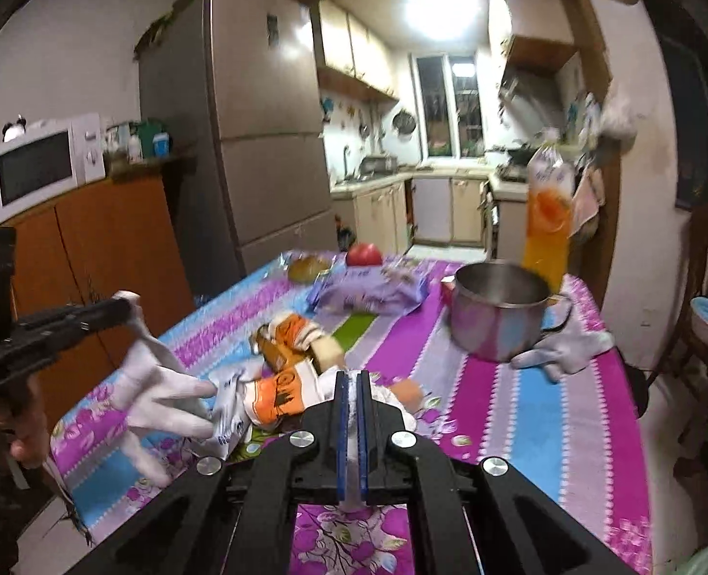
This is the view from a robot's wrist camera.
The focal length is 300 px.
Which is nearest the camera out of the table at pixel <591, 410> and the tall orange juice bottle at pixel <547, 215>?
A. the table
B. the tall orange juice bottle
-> A.
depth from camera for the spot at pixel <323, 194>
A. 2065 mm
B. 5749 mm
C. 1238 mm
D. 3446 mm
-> C.
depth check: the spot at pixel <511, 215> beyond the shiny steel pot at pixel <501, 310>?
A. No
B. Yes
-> B.
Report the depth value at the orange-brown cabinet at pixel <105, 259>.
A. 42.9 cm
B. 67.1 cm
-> B.
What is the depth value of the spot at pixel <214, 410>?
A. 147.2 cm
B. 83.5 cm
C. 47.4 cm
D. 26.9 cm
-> D.
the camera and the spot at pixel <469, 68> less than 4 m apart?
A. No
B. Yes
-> B.
